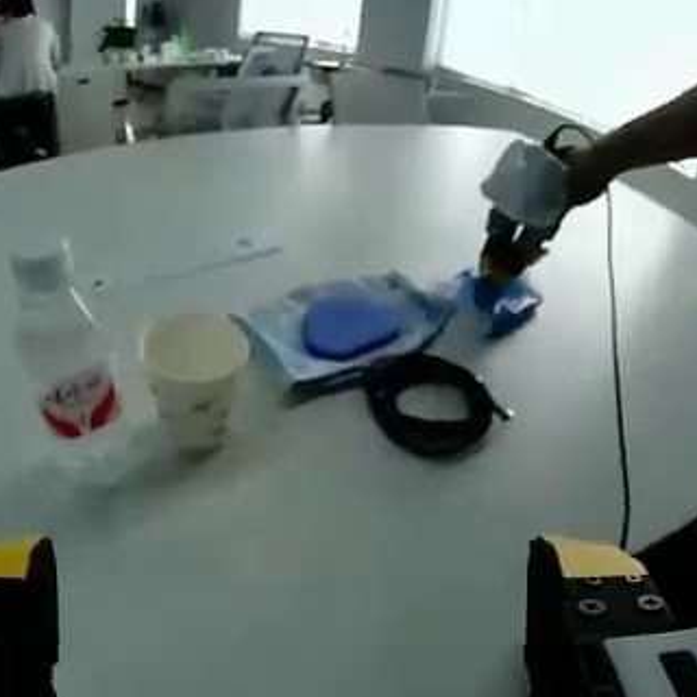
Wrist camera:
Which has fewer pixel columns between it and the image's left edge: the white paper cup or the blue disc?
the white paper cup
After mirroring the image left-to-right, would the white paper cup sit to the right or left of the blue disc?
right
